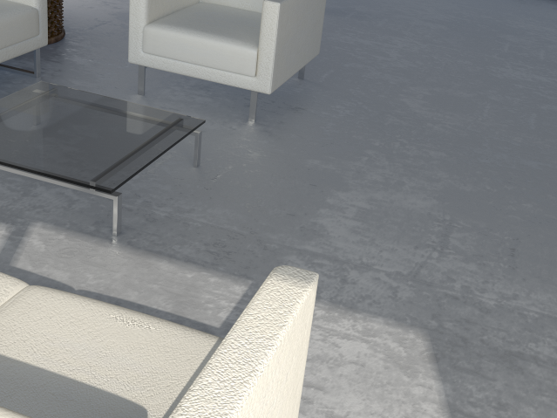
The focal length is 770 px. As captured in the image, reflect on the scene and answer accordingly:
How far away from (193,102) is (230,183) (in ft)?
2.91

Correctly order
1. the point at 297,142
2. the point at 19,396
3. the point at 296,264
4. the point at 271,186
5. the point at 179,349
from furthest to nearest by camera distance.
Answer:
the point at 297,142 > the point at 271,186 > the point at 296,264 > the point at 179,349 > the point at 19,396

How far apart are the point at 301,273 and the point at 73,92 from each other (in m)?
2.09

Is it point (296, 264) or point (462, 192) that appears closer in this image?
point (296, 264)

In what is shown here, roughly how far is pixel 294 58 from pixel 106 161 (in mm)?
1402

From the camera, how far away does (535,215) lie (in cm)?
314

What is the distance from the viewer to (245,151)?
11.2 ft

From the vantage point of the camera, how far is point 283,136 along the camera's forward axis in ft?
11.8

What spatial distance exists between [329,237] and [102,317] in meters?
1.28

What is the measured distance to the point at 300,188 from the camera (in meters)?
3.14

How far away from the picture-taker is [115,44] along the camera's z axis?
455 cm

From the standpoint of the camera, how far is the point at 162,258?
2590 mm

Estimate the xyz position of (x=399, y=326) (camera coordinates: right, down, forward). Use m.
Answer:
(0.37, 0.36, 2.38)

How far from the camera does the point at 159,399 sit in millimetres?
1472

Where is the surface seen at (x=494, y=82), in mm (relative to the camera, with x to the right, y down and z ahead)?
(1347, -786, 4705)

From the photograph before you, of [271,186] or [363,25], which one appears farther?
[363,25]

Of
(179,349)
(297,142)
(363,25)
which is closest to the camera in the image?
(179,349)

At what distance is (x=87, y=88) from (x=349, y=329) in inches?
84.4

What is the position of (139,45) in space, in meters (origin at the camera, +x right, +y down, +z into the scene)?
(-0.67, -0.79, 3.74)

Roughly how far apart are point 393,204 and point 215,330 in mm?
1101

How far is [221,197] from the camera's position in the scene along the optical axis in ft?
9.86

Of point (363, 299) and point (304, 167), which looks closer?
point (363, 299)

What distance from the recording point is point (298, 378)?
1569mm
